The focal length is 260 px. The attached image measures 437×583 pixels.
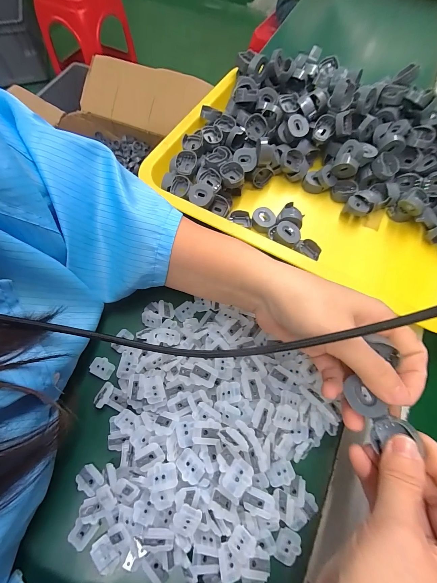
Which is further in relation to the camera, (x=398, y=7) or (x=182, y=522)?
(x=398, y=7)

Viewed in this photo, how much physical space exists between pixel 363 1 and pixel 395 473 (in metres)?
0.917

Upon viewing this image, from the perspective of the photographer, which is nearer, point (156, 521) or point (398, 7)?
point (156, 521)

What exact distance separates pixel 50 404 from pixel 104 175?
196mm

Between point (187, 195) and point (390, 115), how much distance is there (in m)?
0.256

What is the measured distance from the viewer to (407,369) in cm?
17.9

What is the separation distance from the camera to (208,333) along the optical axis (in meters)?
0.232

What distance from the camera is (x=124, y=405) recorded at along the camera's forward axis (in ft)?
0.733

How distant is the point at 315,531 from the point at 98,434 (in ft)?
0.636

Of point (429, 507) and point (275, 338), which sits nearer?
point (429, 507)

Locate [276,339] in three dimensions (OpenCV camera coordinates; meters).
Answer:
(0.050, 0.044, 0.233)

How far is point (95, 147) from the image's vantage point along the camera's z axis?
223 mm

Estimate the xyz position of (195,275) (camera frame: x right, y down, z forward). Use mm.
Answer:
(-21, -12, 221)

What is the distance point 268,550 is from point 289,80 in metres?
0.511

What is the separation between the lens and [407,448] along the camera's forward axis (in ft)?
0.508

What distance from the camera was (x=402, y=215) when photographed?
1.093ft

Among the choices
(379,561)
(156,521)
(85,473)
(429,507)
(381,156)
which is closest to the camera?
(379,561)

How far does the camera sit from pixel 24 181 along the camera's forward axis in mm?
170

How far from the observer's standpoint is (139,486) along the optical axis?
0.594 ft

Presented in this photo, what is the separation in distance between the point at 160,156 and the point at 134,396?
0.894 ft

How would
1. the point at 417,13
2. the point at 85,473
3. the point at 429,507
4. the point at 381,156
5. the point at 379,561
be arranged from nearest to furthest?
the point at 379,561, the point at 429,507, the point at 85,473, the point at 381,156, the point at 417,13

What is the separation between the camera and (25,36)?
157.6 cm

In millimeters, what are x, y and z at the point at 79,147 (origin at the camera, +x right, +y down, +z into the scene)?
(-115, -117, 215)
